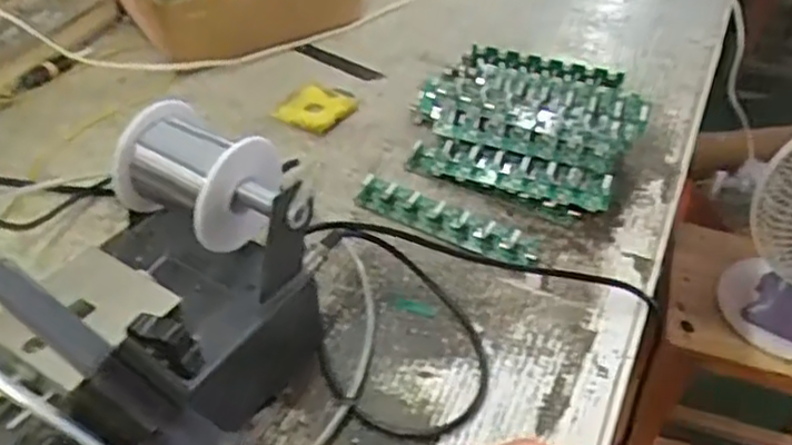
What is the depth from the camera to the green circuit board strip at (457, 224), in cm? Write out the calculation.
Edges: (360, 189), (539, 257)
Actual size parallel to the image plane ≈ 13.9 cm
Apparent size = √((539 - 360)² + (257 - 189)²) = 191 px
Focal length ≈ 750 px
Depth = focal length × actual size / apparent size = 750 × 13.9 / 191 = 54.6 cm
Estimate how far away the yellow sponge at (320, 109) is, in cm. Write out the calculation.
Edges: (272, 115), (357, 101)
Actual size parallel to the image plane ≈ 7.4 cm
Apparent size = √((357 - 272)² + (115 - 101)²) = 86 px
Depth = focal length × actual size / apparent size = 750 × 7.4 / 86 = 64.5 cm
